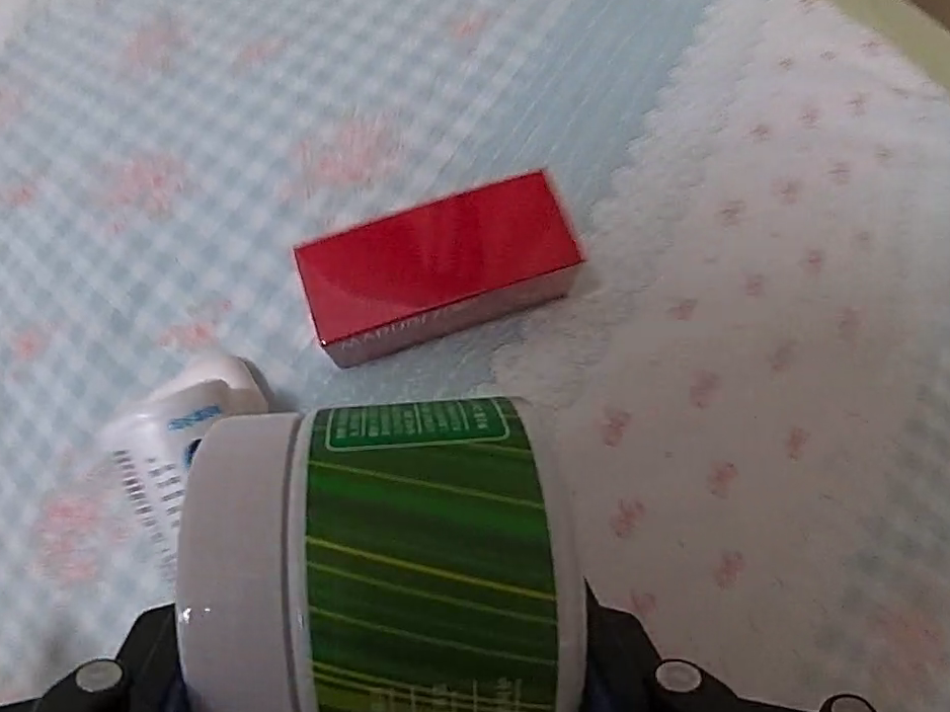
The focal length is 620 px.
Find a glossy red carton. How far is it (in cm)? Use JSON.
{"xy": [390, 284], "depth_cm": 21.1}
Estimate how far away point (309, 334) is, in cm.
24.7
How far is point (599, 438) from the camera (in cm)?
21.9
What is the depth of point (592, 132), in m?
0.253
